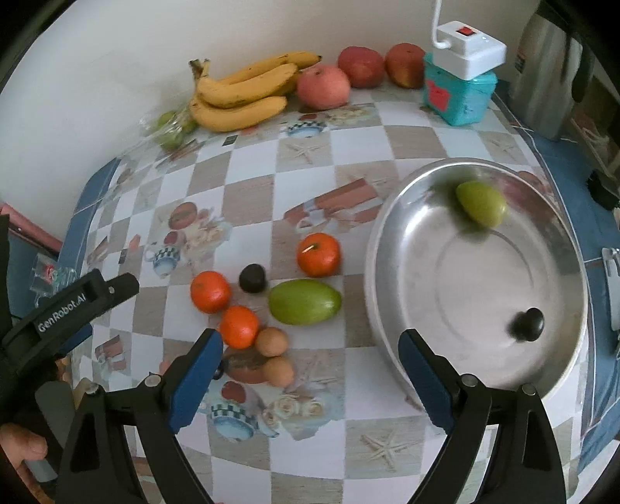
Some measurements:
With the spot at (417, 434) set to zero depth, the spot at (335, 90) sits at ten centimetres.
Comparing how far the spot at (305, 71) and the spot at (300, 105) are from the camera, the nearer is the spot at (305, 71).
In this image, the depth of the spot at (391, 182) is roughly twenty-two centimetres.
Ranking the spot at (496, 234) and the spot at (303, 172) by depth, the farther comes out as the spot at (303, 172).
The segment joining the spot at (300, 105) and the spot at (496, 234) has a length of thirty-two centimetres.
